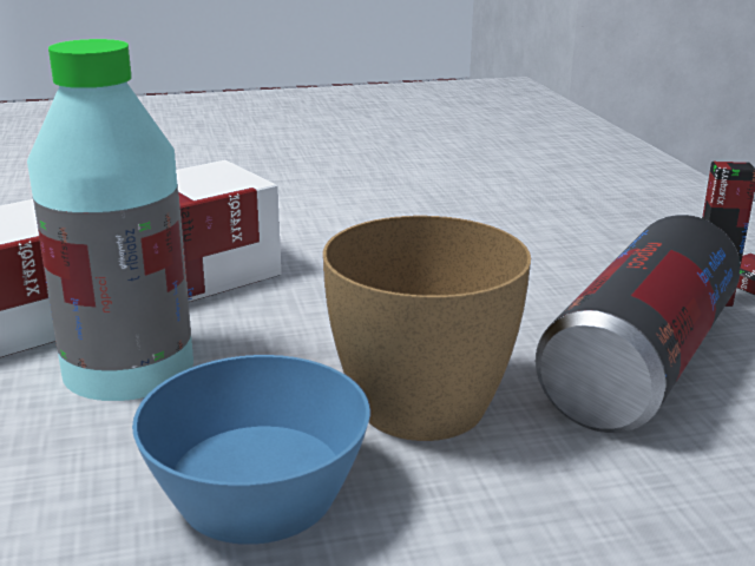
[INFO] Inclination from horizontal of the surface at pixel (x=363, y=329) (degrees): 85
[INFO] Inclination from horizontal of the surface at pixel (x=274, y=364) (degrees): 76
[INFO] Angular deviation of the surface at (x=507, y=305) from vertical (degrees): 3
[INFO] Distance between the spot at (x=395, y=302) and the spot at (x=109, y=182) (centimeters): 12.1
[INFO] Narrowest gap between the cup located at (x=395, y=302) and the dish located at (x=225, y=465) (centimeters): 0.8
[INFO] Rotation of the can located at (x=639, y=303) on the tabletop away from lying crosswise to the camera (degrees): 58
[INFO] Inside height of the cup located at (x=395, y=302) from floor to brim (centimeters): 6.5
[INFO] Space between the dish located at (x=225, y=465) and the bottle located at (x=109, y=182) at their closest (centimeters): 4.4
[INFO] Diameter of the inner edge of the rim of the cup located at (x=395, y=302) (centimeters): 7.9
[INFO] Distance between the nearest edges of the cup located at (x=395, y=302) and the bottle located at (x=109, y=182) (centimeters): 6.6
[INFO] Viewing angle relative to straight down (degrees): 65
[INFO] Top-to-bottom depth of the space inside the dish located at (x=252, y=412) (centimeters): 2.6
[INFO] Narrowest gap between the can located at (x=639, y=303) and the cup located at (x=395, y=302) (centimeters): 1.0
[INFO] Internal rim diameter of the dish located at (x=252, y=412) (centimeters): 7.9
